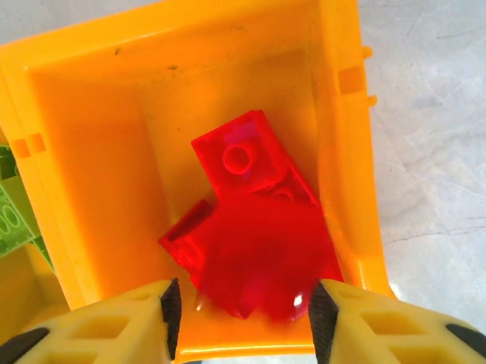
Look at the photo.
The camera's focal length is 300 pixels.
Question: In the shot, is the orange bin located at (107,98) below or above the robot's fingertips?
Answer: above

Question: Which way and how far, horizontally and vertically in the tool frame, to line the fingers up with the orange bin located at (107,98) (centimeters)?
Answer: left by 7cm, up by 5cm

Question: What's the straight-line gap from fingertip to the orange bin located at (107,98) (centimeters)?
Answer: roughly 11cm

